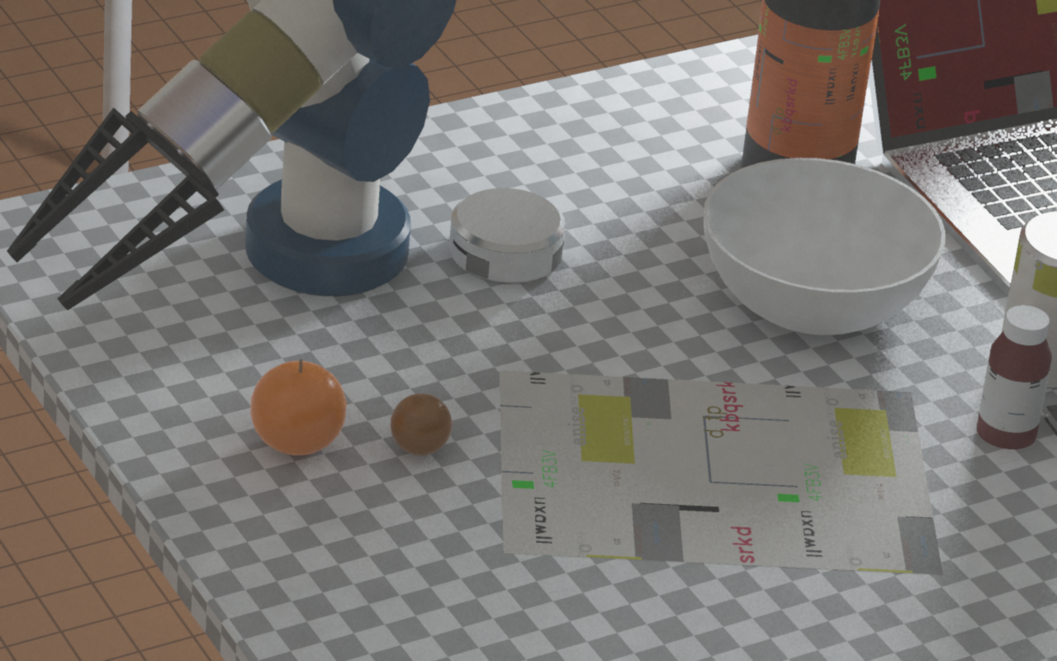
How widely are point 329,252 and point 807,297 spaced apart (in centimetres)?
34.8

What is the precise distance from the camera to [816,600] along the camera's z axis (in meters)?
2.524

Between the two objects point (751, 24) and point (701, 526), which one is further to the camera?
point (751, 24)

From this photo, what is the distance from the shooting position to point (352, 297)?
2.773 meters

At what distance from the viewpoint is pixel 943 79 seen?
2990 mm

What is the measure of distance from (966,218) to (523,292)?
0.361m

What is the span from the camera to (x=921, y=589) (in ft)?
8.343

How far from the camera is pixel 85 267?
277.7 centimetres

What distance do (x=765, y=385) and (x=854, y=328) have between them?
0.263 feet

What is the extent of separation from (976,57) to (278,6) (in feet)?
2.225

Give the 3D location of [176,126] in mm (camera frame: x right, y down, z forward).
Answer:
(-237, -137, 2558)

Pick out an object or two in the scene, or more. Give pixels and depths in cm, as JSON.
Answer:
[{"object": "bottle", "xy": [1016, 380], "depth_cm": 264.8}]

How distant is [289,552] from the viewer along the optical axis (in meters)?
2.522

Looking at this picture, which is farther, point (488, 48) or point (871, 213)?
point (488, 48)

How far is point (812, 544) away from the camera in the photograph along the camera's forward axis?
257.3 cm

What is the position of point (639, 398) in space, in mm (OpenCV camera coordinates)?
(79, 48, 2697)

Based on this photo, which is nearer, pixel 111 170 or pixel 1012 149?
pixel 111 170

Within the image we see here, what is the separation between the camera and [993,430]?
8.784ft
